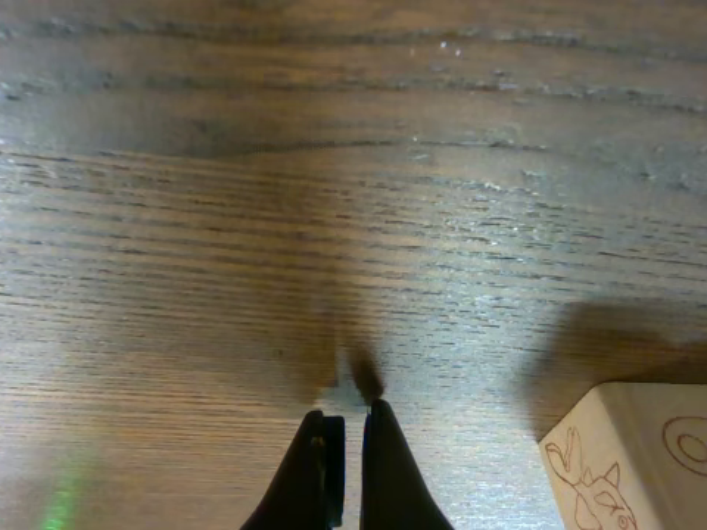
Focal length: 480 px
Pixel column 305, row 314 sits 7.6 cm from the camera.
The camera sees pixel column 251, row 448 at a depth of 10.9 cm.
Of pixel column 581, row 420 and pixel column 491, row 477, the one farther from the camera is pixel column 491, row 477.
The estimated depth of pixel column 37, row 130 from the camera is 5.1 cm.
A straight line from pixel column 251, row 448 to pixel column 323, row 346 would be 4.3 cm long.
